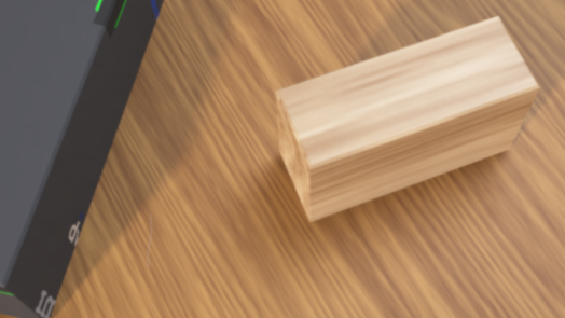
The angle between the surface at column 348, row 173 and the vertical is 0°.
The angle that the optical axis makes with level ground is 63°.
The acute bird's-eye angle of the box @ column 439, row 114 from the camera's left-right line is 21°.
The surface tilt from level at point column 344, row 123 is 0°.
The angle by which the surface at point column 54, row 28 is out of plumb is 90°.
